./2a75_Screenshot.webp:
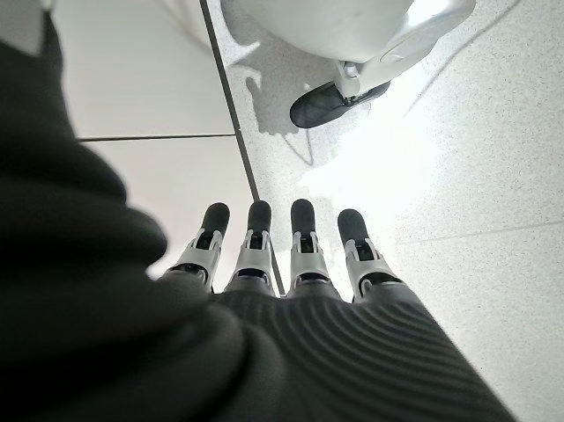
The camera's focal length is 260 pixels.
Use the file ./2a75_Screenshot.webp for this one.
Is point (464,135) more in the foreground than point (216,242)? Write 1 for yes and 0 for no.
0
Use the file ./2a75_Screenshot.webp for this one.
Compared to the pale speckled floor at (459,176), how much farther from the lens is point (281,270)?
135 mm
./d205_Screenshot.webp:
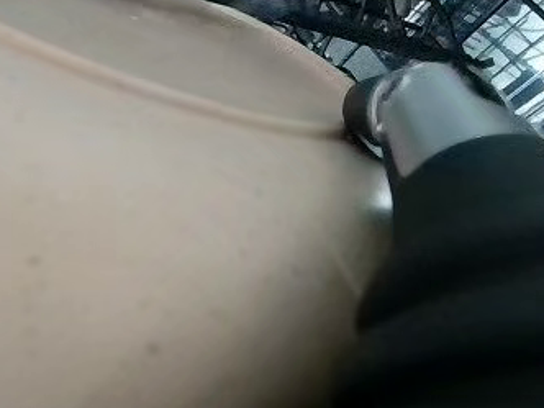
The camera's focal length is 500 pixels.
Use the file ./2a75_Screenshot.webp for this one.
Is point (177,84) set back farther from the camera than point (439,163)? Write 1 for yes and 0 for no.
0
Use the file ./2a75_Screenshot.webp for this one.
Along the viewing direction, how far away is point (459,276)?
508 mm
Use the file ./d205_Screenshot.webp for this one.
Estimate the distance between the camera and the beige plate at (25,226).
57 mm
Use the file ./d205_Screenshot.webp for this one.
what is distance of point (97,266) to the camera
59 mm
